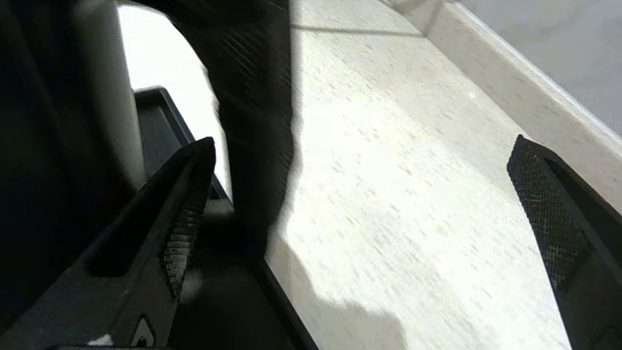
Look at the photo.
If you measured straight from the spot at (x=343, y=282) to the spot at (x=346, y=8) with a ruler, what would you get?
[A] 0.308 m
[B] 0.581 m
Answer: [A]
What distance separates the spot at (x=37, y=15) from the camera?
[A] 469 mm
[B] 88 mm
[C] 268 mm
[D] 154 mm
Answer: [B]
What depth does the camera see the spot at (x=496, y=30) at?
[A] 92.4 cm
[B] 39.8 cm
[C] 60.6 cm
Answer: [B]
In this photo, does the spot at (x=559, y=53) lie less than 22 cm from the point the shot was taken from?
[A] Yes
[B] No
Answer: [B]
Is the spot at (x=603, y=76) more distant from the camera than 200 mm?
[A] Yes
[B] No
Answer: [A]
